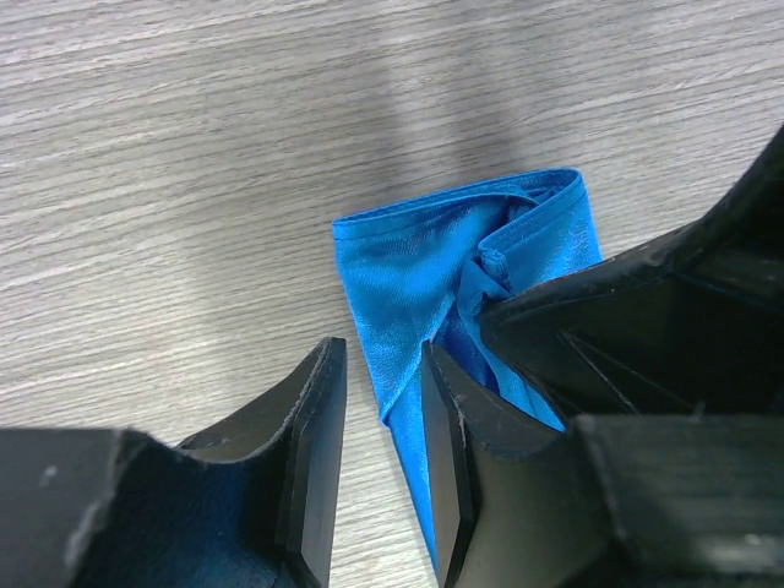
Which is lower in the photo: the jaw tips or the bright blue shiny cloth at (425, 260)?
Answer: the jaw tips
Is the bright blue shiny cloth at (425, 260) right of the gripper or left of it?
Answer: right
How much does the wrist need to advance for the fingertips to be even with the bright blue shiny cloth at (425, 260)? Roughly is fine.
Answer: 3 centimeters
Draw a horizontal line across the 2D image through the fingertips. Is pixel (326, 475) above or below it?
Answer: below
